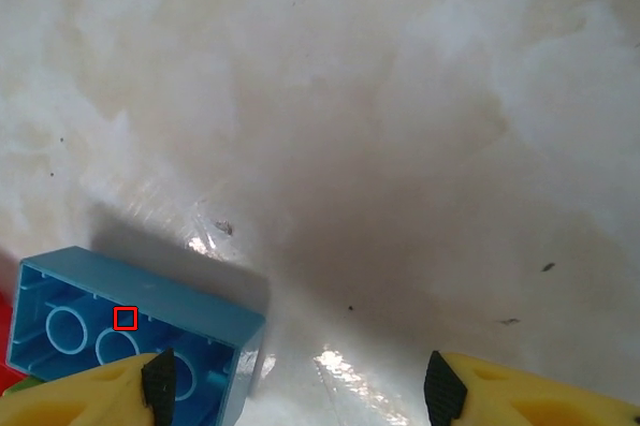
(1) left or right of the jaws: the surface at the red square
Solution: left
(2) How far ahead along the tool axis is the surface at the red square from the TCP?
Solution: about 2.4 centimeters
